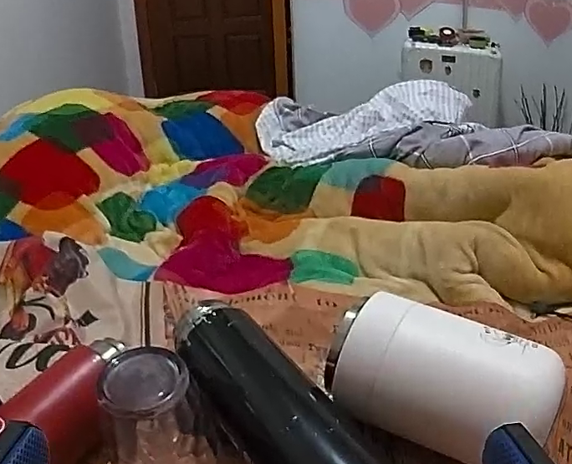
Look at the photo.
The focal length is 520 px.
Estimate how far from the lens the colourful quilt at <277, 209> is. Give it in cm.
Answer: Roughly 77.9 centimetres from the viewpoint.
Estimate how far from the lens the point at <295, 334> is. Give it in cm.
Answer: Roughly 50.6 centimetres from the viewpoint.
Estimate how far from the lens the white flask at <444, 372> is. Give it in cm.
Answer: Roughly 26.1 centimetres from the viewpoint.
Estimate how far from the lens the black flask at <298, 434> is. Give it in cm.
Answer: Roughly 24.7 centimetres from the viewpoint.
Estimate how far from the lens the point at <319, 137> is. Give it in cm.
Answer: Roughly 100.3 centimetres from the viewpoint.
